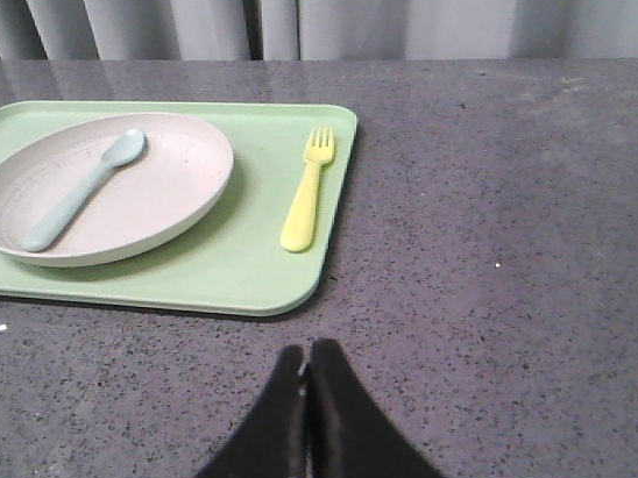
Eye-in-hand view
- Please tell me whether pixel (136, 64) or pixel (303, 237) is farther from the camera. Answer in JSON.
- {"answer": "pixel (136, 64)"}
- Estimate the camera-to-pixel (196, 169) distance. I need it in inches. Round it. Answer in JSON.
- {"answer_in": 19}
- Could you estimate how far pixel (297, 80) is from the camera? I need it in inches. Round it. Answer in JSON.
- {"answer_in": 24}
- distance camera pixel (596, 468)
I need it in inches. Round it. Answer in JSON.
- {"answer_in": 11}
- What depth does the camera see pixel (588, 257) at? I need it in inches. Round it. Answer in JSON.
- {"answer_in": 15}
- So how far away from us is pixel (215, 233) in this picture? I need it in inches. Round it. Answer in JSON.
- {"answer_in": 16}
